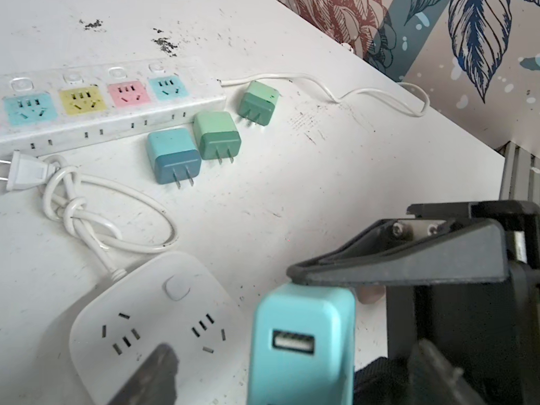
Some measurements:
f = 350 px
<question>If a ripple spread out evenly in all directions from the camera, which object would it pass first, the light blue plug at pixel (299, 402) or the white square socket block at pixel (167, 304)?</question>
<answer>the light blue plug</answer>
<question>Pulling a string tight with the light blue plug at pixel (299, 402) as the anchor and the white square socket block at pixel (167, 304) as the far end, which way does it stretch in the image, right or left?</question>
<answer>left</answer>
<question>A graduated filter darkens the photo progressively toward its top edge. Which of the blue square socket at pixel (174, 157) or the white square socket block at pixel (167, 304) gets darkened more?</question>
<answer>the blue square socket</answer>
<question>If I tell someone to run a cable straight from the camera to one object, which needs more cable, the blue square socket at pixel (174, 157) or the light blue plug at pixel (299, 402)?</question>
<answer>the blue square socket</answer>
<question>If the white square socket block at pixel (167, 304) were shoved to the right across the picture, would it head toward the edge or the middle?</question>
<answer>the middle</answer>
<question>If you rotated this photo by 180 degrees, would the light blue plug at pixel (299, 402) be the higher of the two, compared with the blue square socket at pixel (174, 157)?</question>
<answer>yes</answer>
